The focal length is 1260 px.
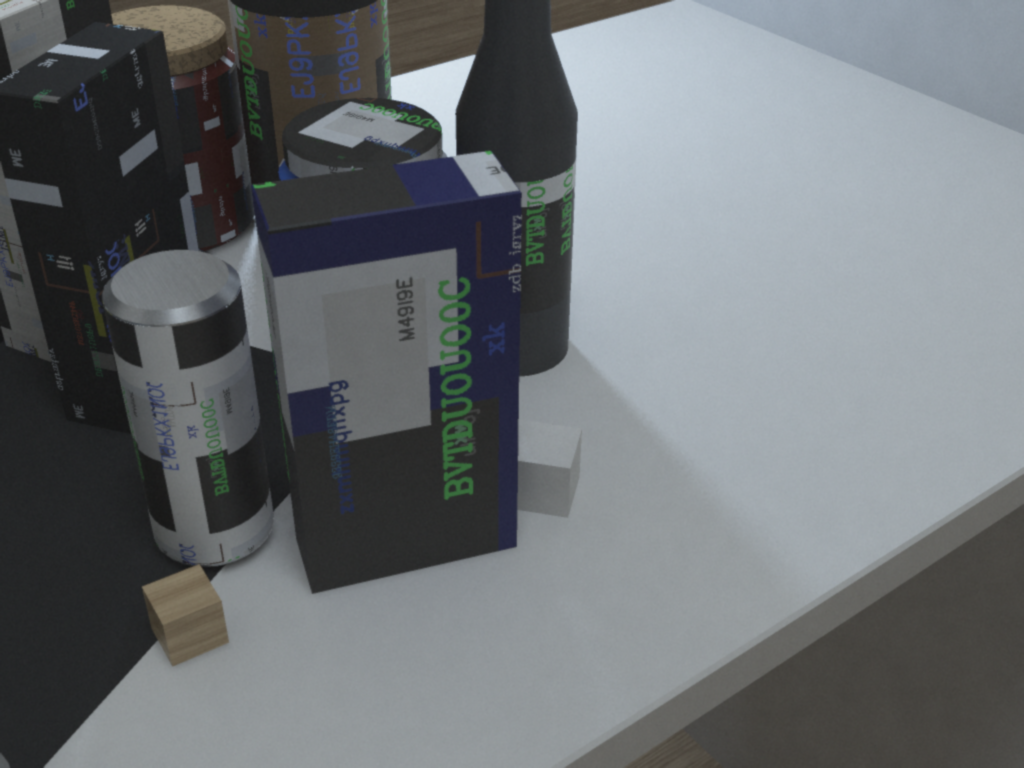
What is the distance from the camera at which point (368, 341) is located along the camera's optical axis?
18.68 inches

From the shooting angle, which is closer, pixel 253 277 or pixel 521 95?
pixel 521 95

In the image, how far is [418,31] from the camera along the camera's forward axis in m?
3.614

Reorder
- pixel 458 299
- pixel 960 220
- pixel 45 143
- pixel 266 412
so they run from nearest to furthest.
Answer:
pixel 458 299
pixel 45 143
pixel 266 412
pixel 960 220

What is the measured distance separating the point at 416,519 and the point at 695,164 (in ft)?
1.430

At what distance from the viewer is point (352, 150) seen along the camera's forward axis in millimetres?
584

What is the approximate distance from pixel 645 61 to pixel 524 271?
0.458 meters

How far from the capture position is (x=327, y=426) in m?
0.491

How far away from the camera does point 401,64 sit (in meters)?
3.414

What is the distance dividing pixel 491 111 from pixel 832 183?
1.151 feet

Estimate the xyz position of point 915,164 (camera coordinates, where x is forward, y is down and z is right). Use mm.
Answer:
(879, -154, 283)

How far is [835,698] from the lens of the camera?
4.396ft

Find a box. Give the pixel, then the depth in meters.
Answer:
[92, 193], 0.557 meters

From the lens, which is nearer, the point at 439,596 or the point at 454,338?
the point at 454,338

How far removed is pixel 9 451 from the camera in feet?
2.018

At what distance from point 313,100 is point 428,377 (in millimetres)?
266

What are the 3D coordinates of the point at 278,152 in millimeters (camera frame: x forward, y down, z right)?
(718, -132, -133)

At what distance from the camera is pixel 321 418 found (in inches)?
19.20
